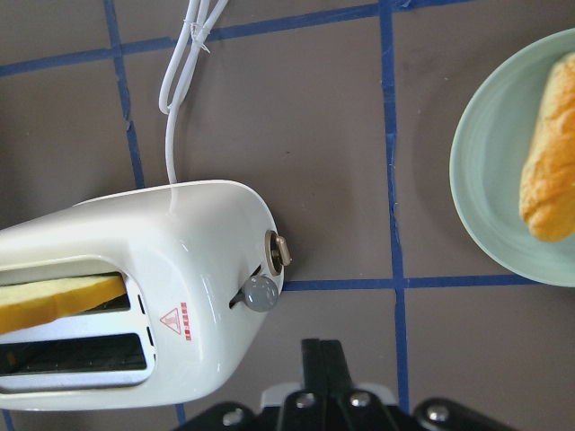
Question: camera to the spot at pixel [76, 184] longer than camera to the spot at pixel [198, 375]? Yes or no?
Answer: yes

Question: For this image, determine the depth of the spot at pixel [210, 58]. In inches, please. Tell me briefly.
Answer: The estimated depth of the spot at pixel [210, 58] from the camera is 14.7 inches.

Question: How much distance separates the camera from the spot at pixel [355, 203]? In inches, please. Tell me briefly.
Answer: From where the picture was taken, the spot at pixel [355, 203] is about 14.9 inches away.

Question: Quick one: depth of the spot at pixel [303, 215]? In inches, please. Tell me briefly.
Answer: Along the camera's viewing axis, the spot at pixel [303, 215] is 15.4 inches out.

